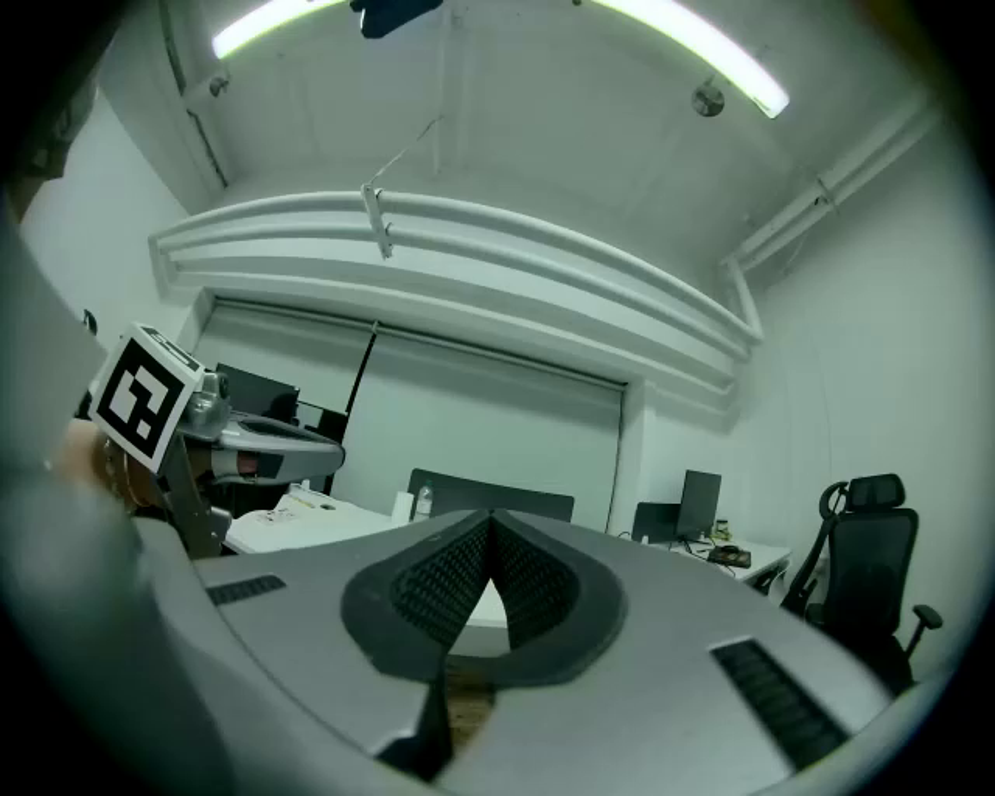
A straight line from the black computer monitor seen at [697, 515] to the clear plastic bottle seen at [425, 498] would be 154 cm long.
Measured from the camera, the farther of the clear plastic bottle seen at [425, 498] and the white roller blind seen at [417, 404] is the white roller blind.
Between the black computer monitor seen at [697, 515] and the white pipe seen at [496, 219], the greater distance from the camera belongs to the black computer monitor.
